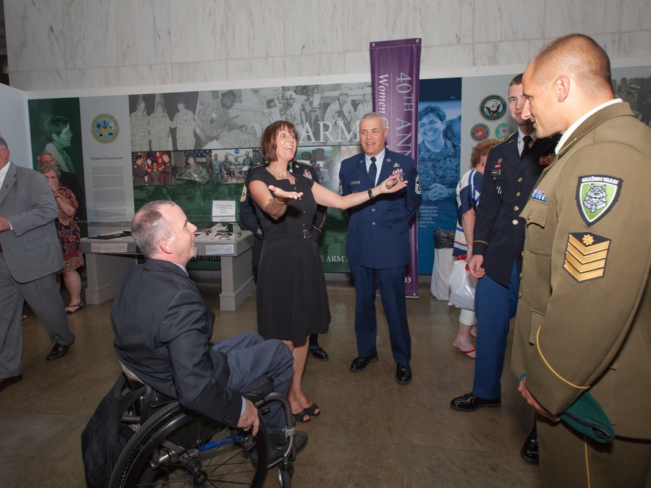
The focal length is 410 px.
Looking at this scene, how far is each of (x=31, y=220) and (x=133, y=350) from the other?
7.05 ft

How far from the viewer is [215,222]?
5.92 m

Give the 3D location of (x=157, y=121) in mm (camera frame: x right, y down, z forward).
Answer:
(-2499, -1826, 6164)

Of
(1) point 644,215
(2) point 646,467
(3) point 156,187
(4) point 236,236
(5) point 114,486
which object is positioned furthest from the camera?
(3) point 156,187

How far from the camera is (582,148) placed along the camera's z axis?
1065 mm

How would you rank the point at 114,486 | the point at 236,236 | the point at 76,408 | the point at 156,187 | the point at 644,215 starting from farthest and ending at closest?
the point at 156,187 > the point at 236,236 > the point at 76,408 > the point at 114,486 > the point at 644,215

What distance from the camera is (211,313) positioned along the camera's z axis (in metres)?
1.66

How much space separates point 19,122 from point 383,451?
698cm

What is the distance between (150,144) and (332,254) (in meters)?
3.19

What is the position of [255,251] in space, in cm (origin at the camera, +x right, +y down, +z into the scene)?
(-63, 7, 374)

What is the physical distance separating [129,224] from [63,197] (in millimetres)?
1598

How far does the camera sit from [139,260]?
255 inches

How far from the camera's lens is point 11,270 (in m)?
3.03

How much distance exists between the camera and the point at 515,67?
5423 millimetres

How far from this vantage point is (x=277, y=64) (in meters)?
6.08

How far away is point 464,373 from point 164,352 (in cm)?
251

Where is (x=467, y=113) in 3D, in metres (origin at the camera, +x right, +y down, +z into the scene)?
(1.90, -1.75, 5.55)

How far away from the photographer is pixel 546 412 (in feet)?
3.84

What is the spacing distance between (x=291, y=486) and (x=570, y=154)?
6.35 ft

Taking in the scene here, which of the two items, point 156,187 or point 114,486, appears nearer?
point 114,486

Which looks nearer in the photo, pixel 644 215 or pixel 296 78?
pixel 644 215

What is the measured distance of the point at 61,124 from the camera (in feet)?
20.9

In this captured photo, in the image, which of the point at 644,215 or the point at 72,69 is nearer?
the point at 644,215
